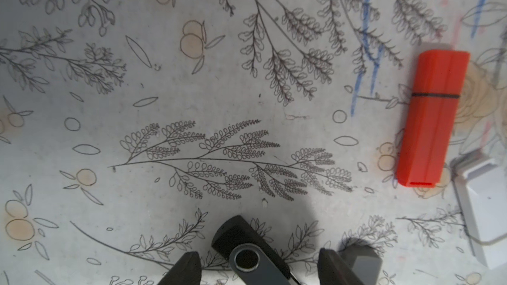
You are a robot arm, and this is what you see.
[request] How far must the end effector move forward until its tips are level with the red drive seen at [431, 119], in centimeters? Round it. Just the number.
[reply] 2
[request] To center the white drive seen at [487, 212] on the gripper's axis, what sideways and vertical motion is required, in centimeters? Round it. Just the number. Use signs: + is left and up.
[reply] (-11, +2)
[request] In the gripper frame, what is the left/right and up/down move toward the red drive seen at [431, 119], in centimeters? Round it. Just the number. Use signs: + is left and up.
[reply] (-8, +6)
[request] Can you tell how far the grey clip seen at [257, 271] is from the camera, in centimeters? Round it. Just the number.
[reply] 9
